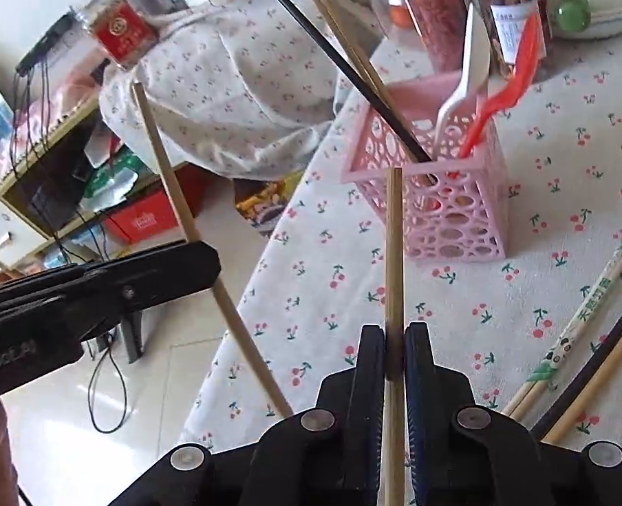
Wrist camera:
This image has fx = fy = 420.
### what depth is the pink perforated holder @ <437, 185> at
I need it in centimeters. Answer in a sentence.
The estimated depth of the pink perforated holder @ <437, 185> from the camera is 20.3 centimeters.

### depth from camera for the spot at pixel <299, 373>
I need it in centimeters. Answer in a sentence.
The spot at pixel <299, 373> is at a depth of 28.4 centimeters.

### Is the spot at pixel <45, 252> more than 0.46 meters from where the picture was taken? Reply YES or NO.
YES

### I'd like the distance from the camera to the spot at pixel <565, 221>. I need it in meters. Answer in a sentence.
From where the picture was taken, the spot at pixel <565, 221> is about 0.237 meters away.

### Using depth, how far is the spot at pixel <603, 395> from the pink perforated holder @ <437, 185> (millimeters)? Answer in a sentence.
The real-world distance between the spot at pixel <603, 395> and the pink perforated holder @ <437, 185> is approximately 143 millimeters.

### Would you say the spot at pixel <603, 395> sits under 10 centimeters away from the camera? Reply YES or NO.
NO

